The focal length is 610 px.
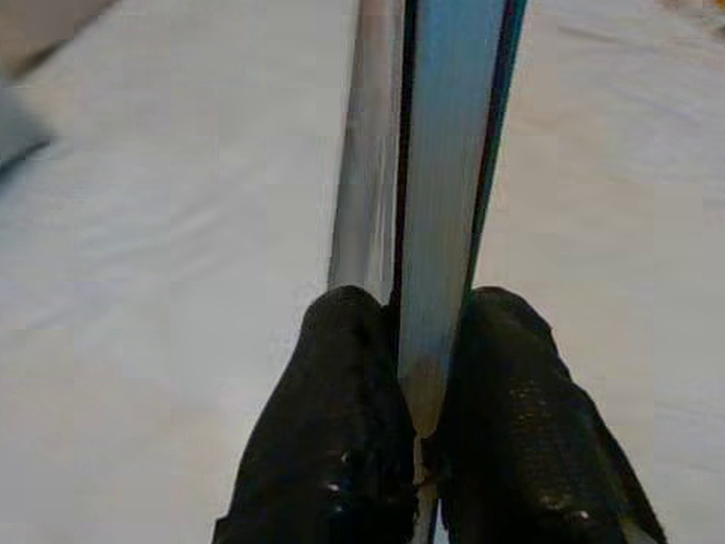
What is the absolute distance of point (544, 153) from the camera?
502 millimetres

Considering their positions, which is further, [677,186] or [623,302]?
[677,186]

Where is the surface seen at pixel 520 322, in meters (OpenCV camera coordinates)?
(0.020, 0.006, 0.077)

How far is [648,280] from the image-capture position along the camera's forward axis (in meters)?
0.381

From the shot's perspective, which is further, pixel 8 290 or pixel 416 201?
pixel 8 290

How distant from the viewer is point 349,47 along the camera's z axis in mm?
699

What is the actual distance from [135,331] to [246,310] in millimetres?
66

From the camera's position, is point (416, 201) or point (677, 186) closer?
point (416, 201)

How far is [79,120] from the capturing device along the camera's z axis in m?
0.581

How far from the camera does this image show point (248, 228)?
0.437 m

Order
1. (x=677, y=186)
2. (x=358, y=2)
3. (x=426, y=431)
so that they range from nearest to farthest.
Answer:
(x=426, y=431) < (x=677, y=186) < (x=358, y=2)

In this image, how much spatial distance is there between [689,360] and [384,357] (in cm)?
31.4

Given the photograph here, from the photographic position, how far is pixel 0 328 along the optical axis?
36.5cm

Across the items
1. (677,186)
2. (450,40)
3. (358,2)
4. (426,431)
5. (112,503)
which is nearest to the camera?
(450,40)

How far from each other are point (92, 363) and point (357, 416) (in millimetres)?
319

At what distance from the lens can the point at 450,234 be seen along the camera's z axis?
69 millimetres

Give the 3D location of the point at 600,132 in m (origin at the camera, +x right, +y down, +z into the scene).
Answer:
(0.205, -0.120, 0.525)

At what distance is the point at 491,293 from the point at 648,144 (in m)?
0.489

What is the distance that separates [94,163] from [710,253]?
471mm

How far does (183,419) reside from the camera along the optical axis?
317mm

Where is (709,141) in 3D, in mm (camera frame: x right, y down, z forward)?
(286, -108, 502)

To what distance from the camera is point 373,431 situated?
0.064 meters

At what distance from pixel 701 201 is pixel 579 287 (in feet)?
0.459
